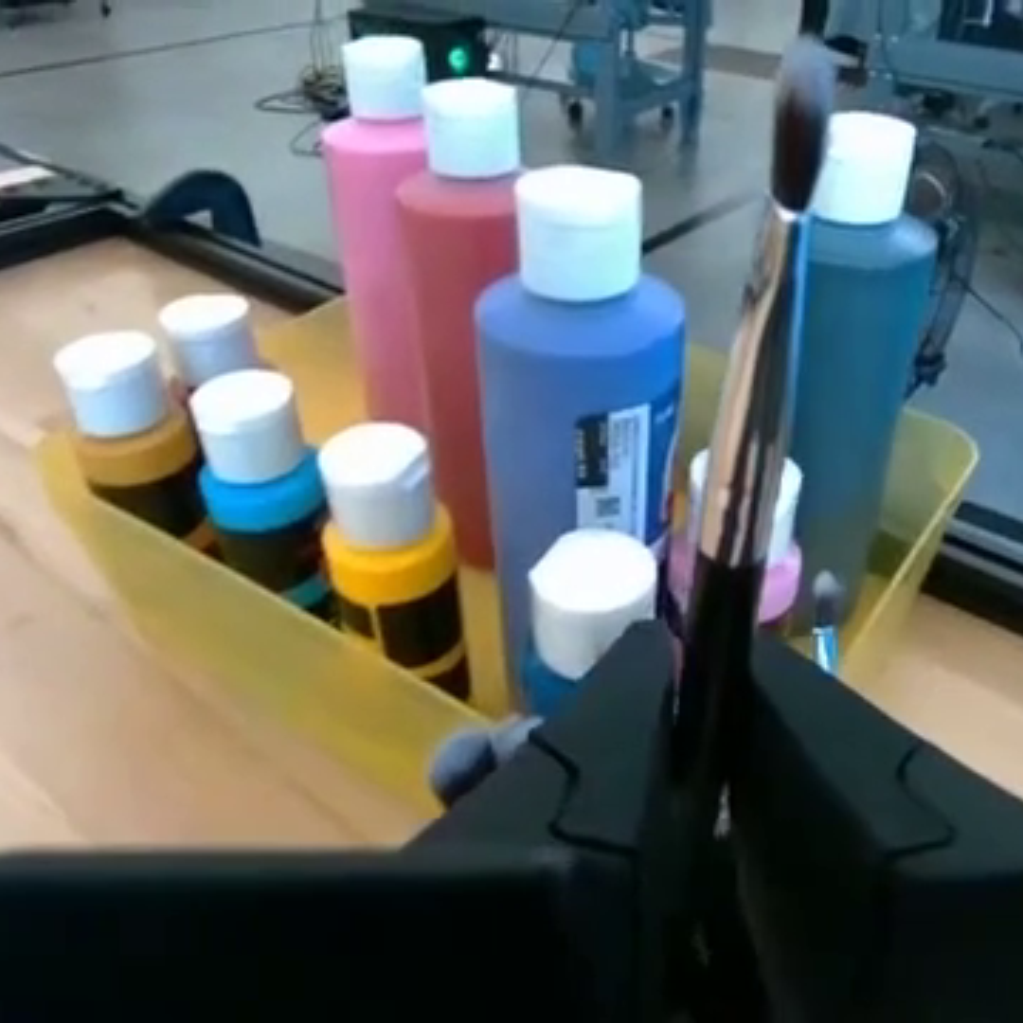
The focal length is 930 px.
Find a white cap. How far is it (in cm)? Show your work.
Pixel: (575, 200)
Endpoints: (578, 166), (578, 299)
Apparent size = 299 - 166 = 133 px
True size ~ 3.0 cm
Distance from the camera = focal length * true size / apparent size = 930 * 3.0 / 133 = 21.0 cm
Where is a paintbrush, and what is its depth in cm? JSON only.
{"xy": [751, 427], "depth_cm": 8.8}
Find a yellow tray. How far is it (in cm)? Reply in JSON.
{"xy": [311, 680], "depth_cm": 25.0}
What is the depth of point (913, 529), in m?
0.30
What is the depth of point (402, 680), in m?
0.22
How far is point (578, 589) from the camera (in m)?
0.19
